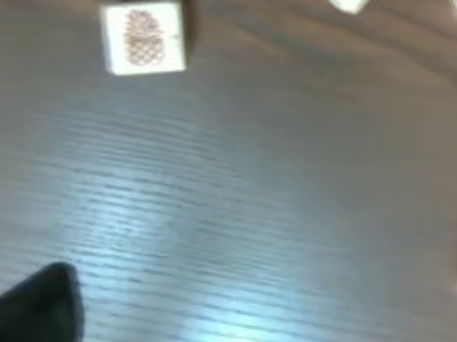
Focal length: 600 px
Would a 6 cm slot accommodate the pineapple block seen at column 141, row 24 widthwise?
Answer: Yes.
